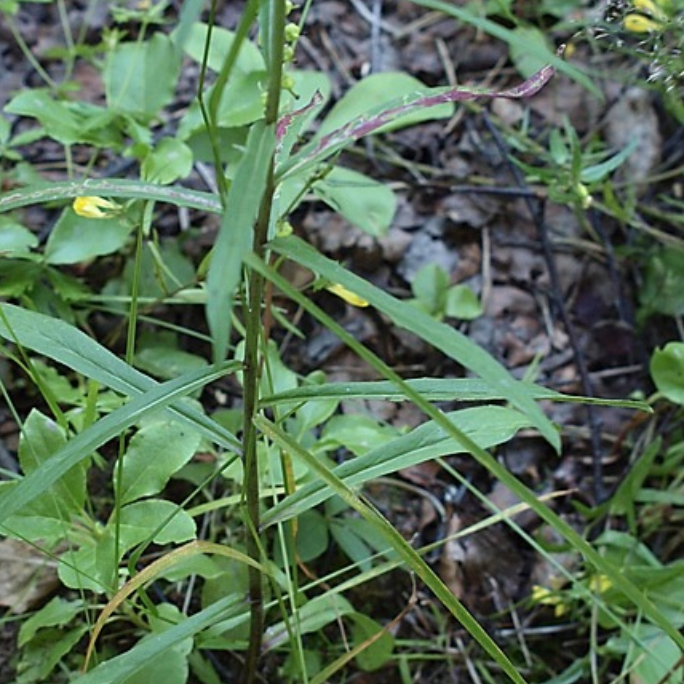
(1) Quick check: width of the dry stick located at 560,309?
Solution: approx. 4 millimetres
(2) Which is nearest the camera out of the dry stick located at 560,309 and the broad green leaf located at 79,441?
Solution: the broad green leaf
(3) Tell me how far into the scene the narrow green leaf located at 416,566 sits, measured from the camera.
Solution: approx. 386 millimetres
